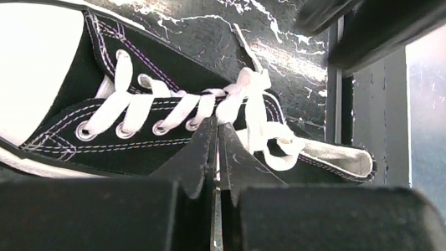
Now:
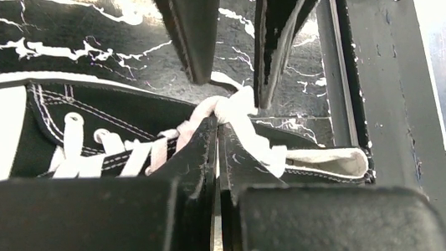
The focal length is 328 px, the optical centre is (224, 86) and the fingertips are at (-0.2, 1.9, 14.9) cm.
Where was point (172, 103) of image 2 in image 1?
[207, 70]
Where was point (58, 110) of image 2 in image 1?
[111, 43]
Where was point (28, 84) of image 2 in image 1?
[84, 10]
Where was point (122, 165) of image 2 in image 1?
[169, 109]
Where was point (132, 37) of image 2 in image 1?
[173, 1]
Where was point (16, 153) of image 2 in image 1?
[68, 72]
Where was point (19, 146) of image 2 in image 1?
[72, 66]
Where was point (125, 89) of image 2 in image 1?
[167, 44]
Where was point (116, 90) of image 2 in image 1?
[160, 43]
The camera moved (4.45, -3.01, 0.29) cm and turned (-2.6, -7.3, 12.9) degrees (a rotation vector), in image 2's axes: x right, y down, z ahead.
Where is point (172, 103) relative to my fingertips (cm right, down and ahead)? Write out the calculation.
Match in image 1: (207, 70)
Lens distortion: small
Corrected for the turn = (207, 70) rotated by (2.6, 7.3, -12.9) degrees = (244, 55)
Disparity in x = 244 − 172 = 72 px
Pixels from centre = 244 − 224 = 20 px
Depth = (focal length × move right − pixels from centre × move ahead) / disparity = (328 × 4.45 − 20 × 0.29) / 72 = (1459.6 − 5.8) / 72 = 1453.8 / 72 = 20.2 cm
Right of the camera = (x − centre x) × depth / focal length = (172 − 224) × 20.2 / 328 = -3.2 cm
Down from the camera = (y − centre y) × depth / focal length = (103 − 86) × 20.2 / 328 = 1.0 cm
Offset = (right, down, depth) − fingertips = (-3.2, 1.0, 20.2) − (-0.2, 1.9, 14.9) = (-3.0, -0.9, 5.3) cm
Between the fingers? no
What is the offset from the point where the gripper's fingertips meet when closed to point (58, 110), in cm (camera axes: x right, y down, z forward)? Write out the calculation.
Match in image 1: (111, 43)
Lens distortion: small
Corrected for the turn = (111, 43) rotated by (2.6, 7.3, -12.9) degrees = (147, 51)
Disparity in x = 147 − 58 = 89 px
Pixels from centre = 147 − 224 = -77 px
Depth = (focal length × move right − pixels from centre × move ahead) / disparity = (328 × 4.45 − (-77) × 0.29) / 89 = (1459.6 − (-22.33)) / 89 = 1481.93 / 89 = 16.7 cm
Right of the camera = (x − centre x) × depth / focal length = (58 − 224) × 16.7 / 328 = -8.5 cm
Down from the camera = (y − centre y) × depth / focal length = (110 − 86) × 16.7 / 328 = 1.2 cm
Offset = (right, down, depth) − fingertips = (-8.5, 1.2, 16.7) − (-0.2, 1.9, 14.9) = (-8.3, -0.7, 1.8) cm
Between the fingers? no
